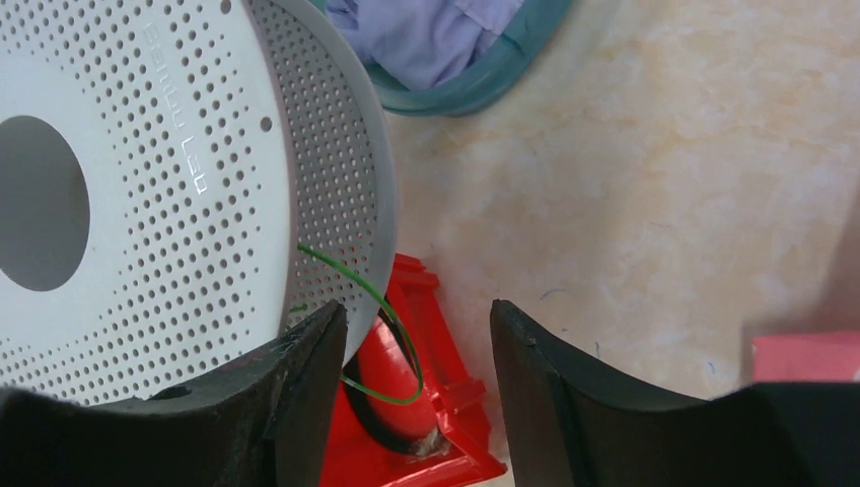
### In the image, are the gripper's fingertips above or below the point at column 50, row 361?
Above

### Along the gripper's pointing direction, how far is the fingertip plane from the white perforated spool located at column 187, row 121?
1.7 cm

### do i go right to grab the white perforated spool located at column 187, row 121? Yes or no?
No

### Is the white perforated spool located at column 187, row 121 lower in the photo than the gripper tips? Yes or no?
No

